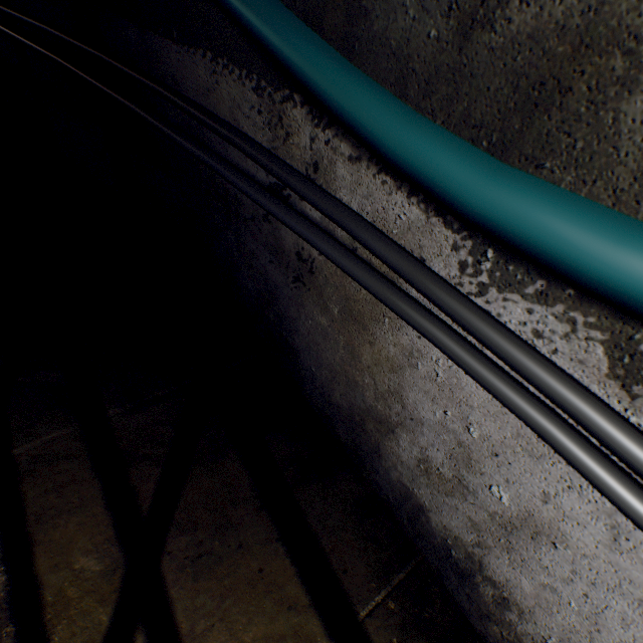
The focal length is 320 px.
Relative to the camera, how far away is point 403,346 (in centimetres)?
109

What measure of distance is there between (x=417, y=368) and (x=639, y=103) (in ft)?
2.56

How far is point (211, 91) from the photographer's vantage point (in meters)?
1.32

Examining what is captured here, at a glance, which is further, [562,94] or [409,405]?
[409,405]

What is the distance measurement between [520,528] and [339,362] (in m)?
0.83

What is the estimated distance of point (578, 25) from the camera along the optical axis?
0.52m

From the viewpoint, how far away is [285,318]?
1700mm

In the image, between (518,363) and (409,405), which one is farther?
(409,405)

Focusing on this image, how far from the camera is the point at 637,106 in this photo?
500 millimetres

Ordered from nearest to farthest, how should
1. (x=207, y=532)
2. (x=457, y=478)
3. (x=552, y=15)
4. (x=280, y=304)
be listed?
(x=552, y=15) < (x=457, y=478) < (x=207, y=532) < (x=280, y=304)

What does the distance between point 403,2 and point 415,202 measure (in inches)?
16.6

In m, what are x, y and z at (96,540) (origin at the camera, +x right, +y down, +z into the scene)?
(-0.85, 0.83, 1.22)

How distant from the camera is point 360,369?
1.33 m

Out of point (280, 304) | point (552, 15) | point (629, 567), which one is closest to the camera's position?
point (552, 15)

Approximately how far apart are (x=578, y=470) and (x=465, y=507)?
558 millimetres

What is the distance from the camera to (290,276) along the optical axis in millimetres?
1520

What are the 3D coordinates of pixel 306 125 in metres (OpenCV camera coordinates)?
(-0.05, -0.67, 1.09)

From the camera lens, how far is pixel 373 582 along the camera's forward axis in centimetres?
131

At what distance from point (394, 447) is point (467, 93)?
1194 mm

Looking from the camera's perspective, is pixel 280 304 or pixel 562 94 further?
pixel 280 304

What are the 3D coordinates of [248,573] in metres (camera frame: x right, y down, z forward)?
(-0.28, 0.98, 1.25)

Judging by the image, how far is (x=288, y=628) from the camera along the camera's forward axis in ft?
3.82

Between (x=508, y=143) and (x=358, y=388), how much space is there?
1.01m
